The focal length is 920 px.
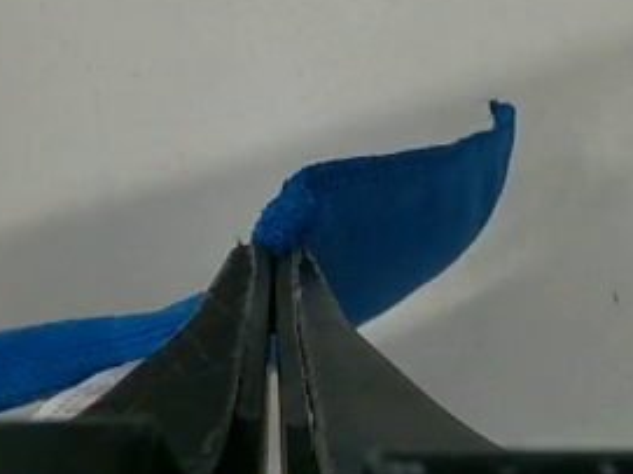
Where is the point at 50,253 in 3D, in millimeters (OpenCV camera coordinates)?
(-191, 11, 657)

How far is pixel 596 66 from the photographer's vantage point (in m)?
0.476

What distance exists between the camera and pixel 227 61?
58.7 cm

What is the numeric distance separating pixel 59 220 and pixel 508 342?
1.090ft

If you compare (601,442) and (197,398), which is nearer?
(601,442)

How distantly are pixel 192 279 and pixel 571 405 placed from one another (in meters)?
0.246

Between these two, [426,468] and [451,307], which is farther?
[451,307]

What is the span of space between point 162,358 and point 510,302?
0.420m

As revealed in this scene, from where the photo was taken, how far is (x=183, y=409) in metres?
0.081

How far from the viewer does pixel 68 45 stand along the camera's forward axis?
2.153ft

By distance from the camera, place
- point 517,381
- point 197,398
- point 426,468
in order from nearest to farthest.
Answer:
point 426,468, point 197,398, point 517,381

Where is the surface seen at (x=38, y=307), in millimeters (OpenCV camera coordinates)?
(-201, 50, 662)

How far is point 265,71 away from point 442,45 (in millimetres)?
119

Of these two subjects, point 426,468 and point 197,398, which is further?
point 197,398

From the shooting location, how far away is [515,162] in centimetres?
49.6

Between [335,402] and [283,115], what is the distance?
1.617 ft

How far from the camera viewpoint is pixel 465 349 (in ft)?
1.668

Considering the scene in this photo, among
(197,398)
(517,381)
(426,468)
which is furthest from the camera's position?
(517,381)

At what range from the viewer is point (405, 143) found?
52.7 cm

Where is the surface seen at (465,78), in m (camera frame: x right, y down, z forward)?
(0.083, -0.089, 0.510)

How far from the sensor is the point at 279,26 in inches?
22.43

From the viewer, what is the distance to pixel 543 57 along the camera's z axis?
19.26 inches

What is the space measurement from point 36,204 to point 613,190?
406 mm
